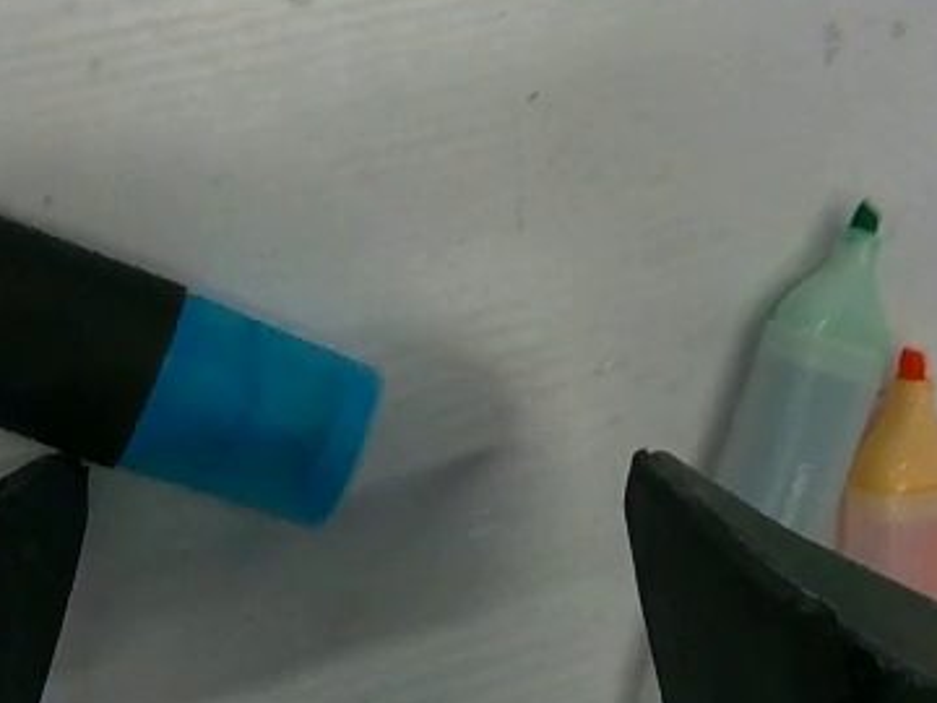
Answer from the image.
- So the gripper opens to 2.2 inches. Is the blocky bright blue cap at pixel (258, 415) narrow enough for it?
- yes
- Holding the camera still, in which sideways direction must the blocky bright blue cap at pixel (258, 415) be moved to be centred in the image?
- right
